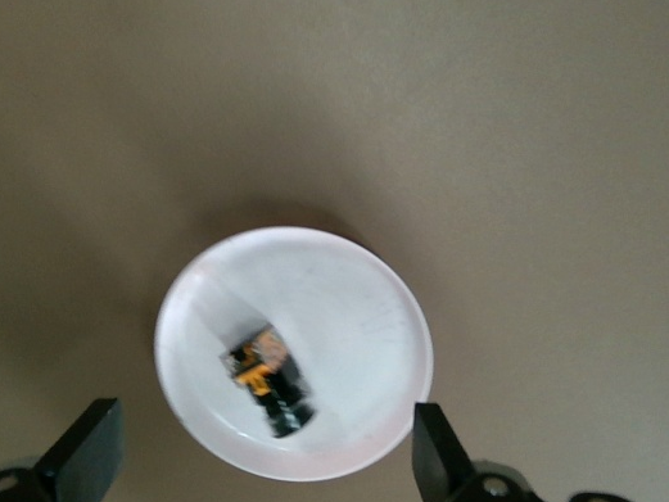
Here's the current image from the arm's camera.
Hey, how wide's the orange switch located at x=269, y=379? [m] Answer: about 0.036m
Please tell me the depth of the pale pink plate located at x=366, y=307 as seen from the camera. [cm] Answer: about 33.7cm
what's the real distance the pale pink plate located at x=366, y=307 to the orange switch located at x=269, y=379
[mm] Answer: about 80mm
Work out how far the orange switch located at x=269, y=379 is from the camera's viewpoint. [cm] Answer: about 31.6cm
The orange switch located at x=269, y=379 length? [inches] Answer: about 2.7in
